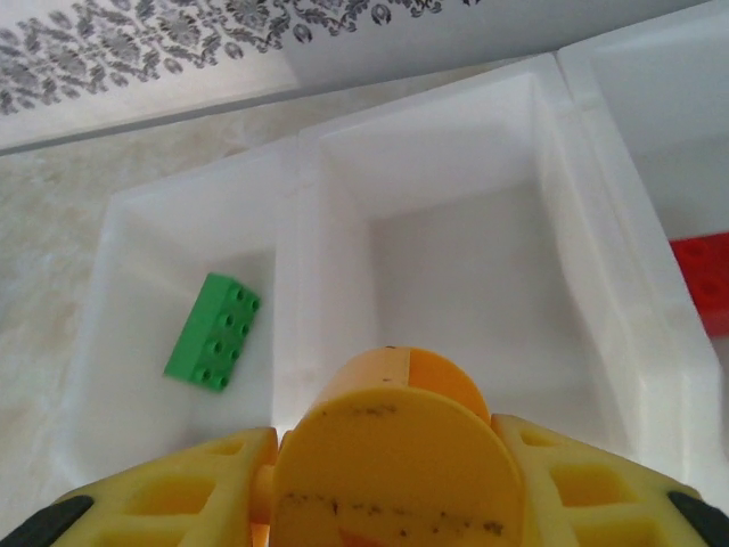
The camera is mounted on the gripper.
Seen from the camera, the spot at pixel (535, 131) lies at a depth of 20.8 cm.
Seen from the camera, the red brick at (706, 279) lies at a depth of 16.7 cm.
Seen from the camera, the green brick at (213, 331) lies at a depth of 24.8 cm.
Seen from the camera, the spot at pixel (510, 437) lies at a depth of 8.1 cm.
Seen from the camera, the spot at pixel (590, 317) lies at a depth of 18.1 cm.
